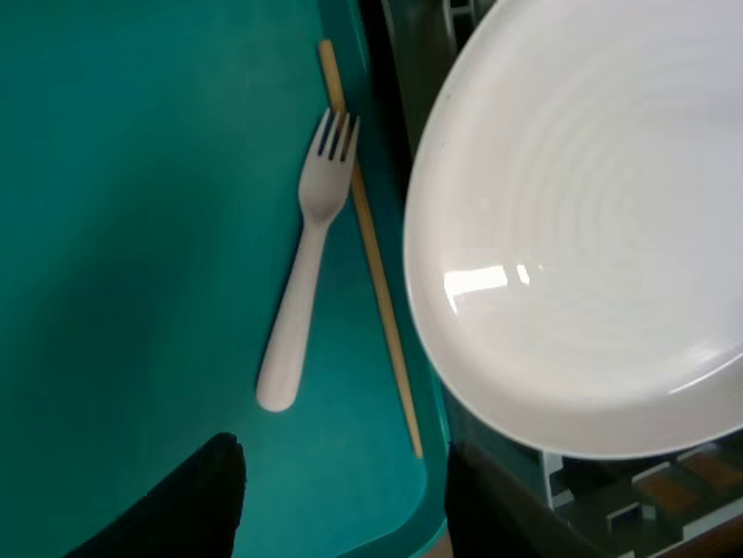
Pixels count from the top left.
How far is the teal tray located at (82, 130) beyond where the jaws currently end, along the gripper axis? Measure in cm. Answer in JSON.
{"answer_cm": 16.5}
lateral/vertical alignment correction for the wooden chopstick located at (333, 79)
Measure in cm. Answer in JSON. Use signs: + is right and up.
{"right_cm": -0.6, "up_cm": 5.2}
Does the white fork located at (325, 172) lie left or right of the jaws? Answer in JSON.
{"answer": "left"}
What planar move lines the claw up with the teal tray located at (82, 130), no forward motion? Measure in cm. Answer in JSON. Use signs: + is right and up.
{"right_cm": -12.1, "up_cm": 3.3}
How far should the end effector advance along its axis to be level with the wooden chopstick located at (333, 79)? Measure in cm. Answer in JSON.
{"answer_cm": 19.8}
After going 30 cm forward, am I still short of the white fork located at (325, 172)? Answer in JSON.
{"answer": false}
